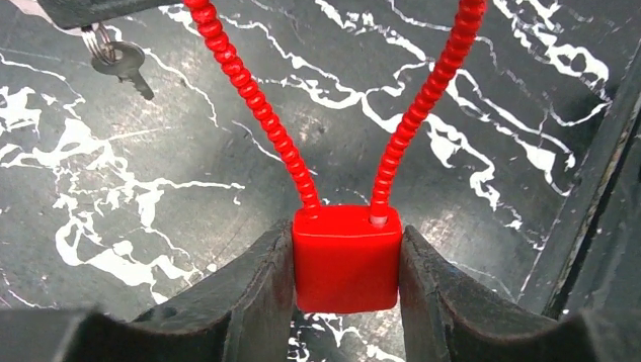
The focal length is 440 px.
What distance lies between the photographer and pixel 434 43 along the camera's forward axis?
0.876ft

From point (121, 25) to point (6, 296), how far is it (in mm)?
149

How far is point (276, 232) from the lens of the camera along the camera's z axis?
13.5 centimetres

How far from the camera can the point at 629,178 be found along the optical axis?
257 mm

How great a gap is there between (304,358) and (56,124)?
17.2 cm

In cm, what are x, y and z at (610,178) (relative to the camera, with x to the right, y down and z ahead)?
(17.9, -0.2, 25.5)

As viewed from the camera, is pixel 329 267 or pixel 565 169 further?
pixel 565 169

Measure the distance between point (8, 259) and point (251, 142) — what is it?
0.411 ft

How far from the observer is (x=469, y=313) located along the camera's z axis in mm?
73

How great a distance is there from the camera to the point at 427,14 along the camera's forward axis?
272mm

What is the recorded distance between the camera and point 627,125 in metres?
0.266

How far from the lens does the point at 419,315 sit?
0.304 feet

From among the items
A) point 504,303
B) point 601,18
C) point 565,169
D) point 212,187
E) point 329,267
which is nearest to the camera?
point 504,303

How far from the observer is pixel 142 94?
0.241 metres

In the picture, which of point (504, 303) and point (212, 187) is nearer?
point (504, 303)

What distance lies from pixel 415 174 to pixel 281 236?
0.432 feet

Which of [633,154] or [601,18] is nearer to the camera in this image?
[633,154]

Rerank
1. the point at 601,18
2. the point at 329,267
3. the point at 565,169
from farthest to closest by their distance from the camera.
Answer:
the point at 601,18 → the point at 565,169 → the point at 329,267

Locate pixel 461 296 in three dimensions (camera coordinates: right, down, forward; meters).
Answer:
(0.028, 0.023, 0.083)

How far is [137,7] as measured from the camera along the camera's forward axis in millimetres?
111

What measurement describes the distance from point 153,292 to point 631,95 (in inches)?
12.24

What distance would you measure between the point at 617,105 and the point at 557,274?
0.403ft

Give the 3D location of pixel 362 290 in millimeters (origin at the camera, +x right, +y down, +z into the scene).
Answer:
(13, 34, 135)
